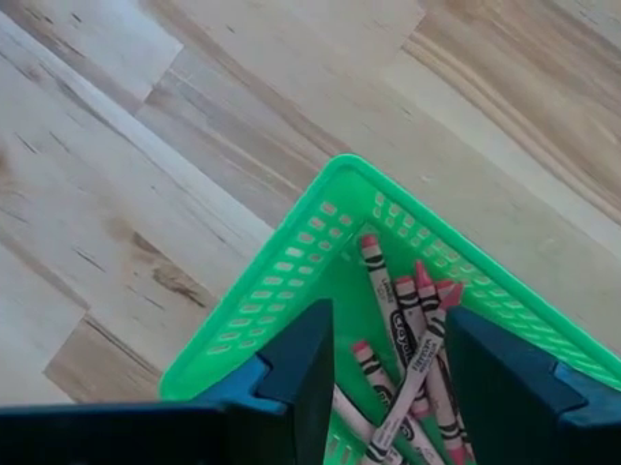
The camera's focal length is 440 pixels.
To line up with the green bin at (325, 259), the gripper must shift left.
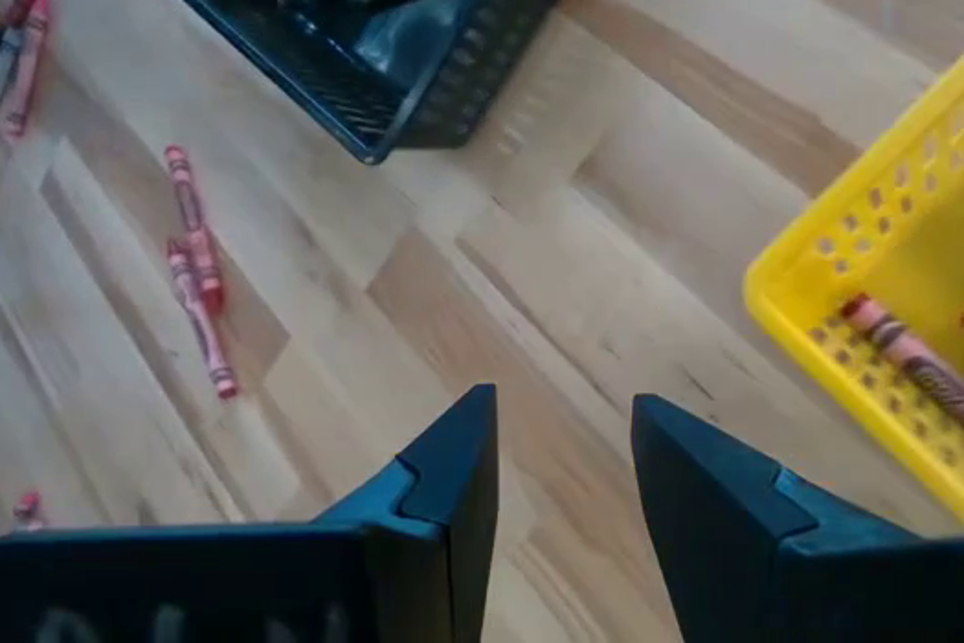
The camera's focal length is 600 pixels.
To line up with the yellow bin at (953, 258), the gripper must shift right.
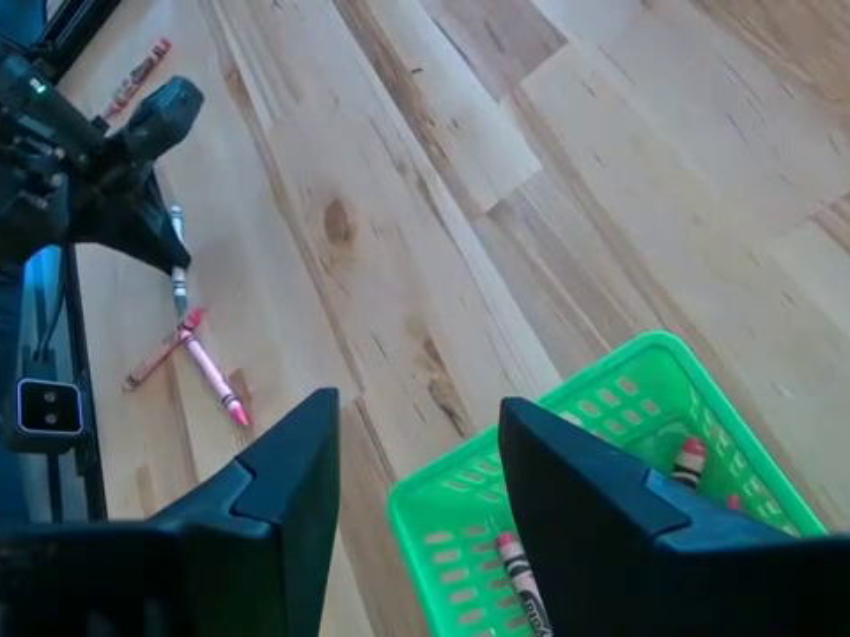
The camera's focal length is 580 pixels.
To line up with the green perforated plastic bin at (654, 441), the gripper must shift right.
